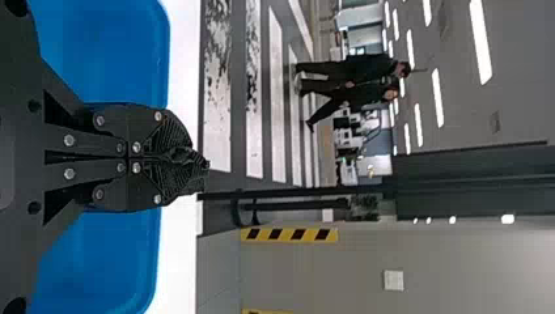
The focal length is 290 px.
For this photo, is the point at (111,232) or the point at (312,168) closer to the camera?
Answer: point at (111,232)
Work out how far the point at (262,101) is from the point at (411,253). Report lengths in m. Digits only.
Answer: 2.04
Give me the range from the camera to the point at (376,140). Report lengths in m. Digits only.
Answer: 10.86
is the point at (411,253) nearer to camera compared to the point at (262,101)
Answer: Yep
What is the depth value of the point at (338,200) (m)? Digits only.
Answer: 2.21
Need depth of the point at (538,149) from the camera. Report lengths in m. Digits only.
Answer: 1.30
